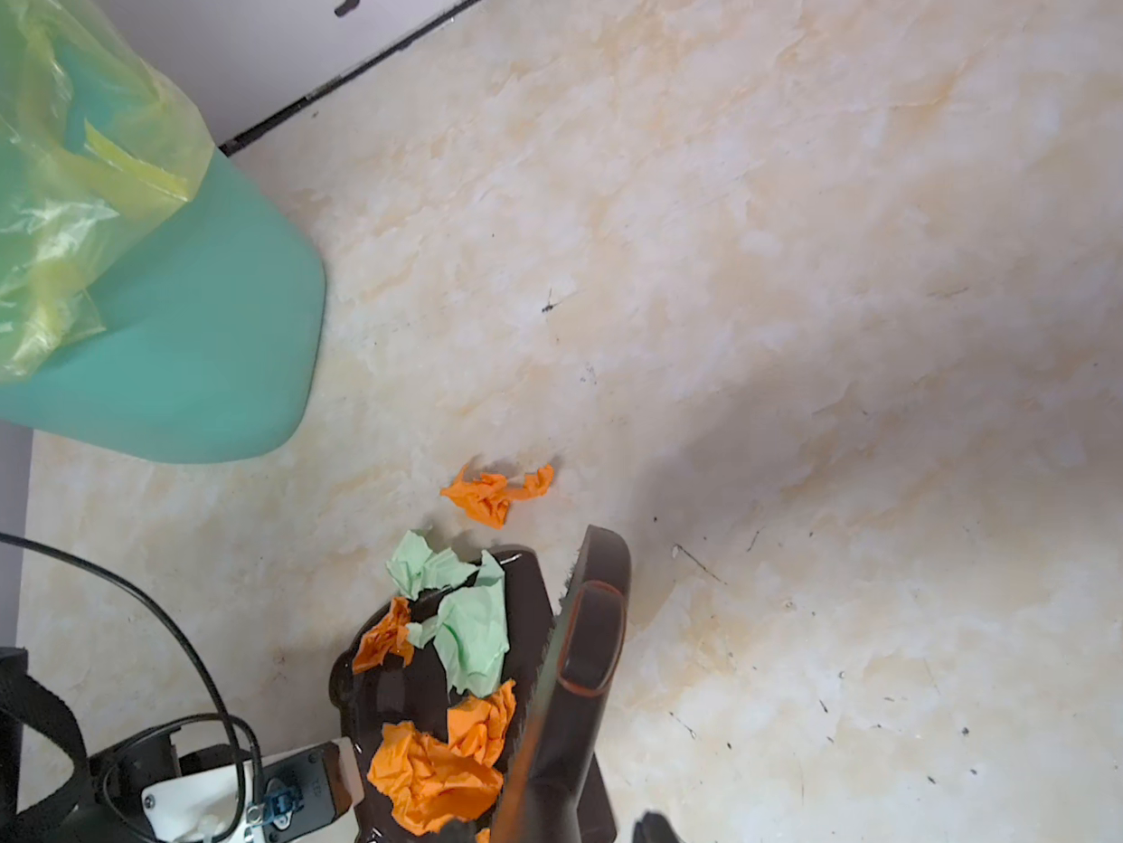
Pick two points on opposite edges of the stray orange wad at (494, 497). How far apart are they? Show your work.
Actual size ≈ 6.3 cm
Edges: (447, 498), (543, 496)
Apparent size = √((543 - 447)² + (498 - 496)²) = 96 px
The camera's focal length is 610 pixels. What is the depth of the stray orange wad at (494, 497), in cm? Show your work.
Depth = focal length · actual size / apparent size = 610 · 6.3 / 96 = 40.0 cm
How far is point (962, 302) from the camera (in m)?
0.322
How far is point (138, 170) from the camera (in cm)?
29.5
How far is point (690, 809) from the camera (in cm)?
31.3
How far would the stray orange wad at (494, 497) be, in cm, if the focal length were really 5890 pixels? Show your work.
Depth = focal length · actual size / apparent size = 5890 · 6.3 / 96 = 386.5 cm
